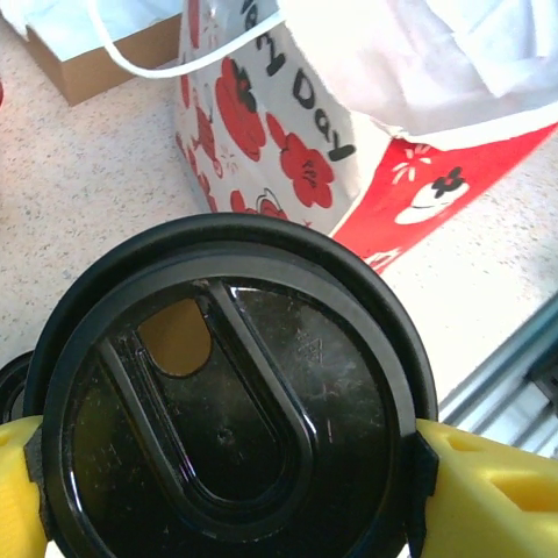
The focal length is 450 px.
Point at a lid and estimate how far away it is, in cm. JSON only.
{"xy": [229, 415], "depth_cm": 8.8}
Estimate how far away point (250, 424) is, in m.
0.088
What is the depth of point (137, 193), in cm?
43.3
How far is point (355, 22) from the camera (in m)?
0.313
